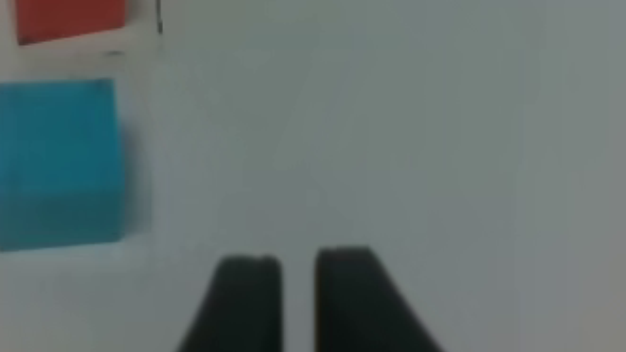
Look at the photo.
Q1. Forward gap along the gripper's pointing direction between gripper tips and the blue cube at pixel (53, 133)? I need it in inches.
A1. 8.8

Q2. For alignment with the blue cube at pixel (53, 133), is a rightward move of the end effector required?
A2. no

